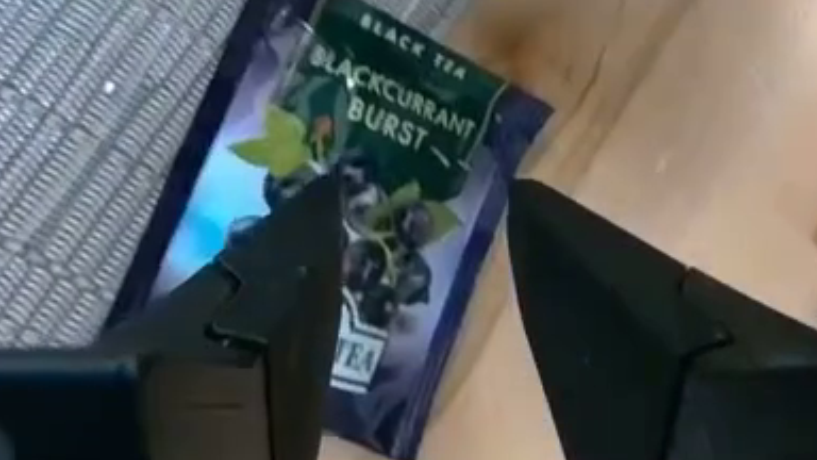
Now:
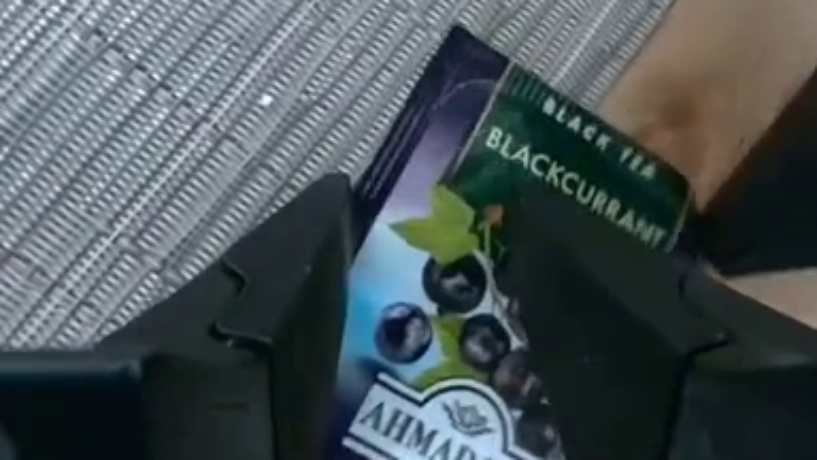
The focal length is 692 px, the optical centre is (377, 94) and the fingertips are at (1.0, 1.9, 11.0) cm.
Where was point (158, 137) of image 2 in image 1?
[8, 132]
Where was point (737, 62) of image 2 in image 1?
[563, 2]
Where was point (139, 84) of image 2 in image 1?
out of view
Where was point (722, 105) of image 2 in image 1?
[553, 35]
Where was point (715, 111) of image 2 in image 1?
[549, 41]
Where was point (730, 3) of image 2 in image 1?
out of view
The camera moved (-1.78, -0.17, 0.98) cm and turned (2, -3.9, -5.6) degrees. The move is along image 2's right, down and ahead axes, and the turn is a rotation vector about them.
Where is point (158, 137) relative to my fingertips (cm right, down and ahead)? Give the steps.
Same point in image 1: (8, 132)
Lens distortion: small
With the camera's turn undone = (8, 132) rotated by (-2, 3.9, 5.6) degrees = (63, 122)
Disparity in x = 63 - 158 = -95 px
Pixels from centre = 63 - 377 = -314 px
Depth = (focal length · move right - pixels from centre · move ahead) / disparity = (692 · (-1.78) - (-314) · 0.98) / (-95) = (-1231.76 - (-307.72)) / (-95) = -924.04 / (-95) = 9.7 cm
Right of the camera = (x - centre x) · depth / focal length = (158 - 377) · 9.7 / 692 = -3.1 cm
Down from the camera = (y - centre y) · depth / focal length = (137 - 94) · 9.7 / 692 = 0.6 cm
Offset = (right, down, depth) - fingertips = (-3.1, 0.6, 9.7) - (1.0, 1.9, 11.0) = (-4.1, -1.3, -1.3) cm
Between the fingers? maybe
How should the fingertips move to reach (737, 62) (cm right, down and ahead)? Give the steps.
Same point in image 1: (563, 2)
Lens distortion: small
With the camera's turn undone = (563, 2) rotated by (-2, 3.9, 5.6) degrees = (621, 46)
Disparity in x = 621 - 737 = -116 px
Pixels from centre = 621 - 377 = 244 px
Depth = (focal length · move right - pixels from centre · move ahead) / disparity = (692 · (-1.78) - 244 · 0.98) / (-116) = (-1231.76 - 239.12) / (-116) = -1470.88 / (-116) = 12.7 cm
Right of the camera = (x - centre x) · depth / focal length = (737 - 377) · 12.7 / 692 = 6.6 cm
Down from the camera = (y - centre y) · depth / focal length = (62 - 94) · 12.7 / 692 = -0.6 cm
Offset = (right, down, depth) - fingertips = (6.6, -0.6, 12.7) - (1.0, 1.9, 11.0) = (5.6, -2.5, 1.7) cm
Between the fingers? no
